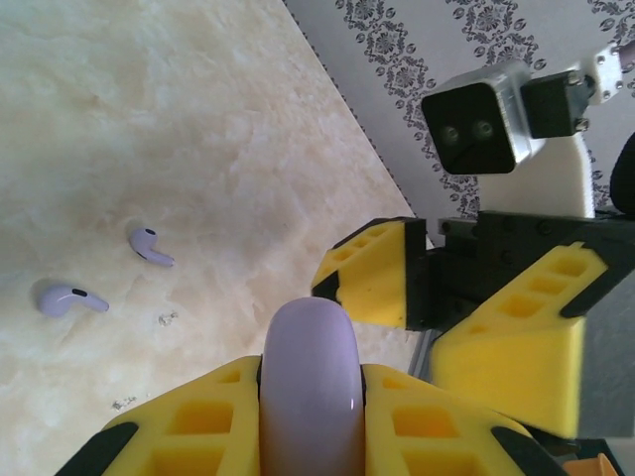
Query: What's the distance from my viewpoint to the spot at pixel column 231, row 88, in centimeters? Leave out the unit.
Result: 38.0
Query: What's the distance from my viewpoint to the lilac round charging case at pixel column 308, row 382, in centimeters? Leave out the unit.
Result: 6.8
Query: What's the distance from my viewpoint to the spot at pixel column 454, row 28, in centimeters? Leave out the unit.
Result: 54.7
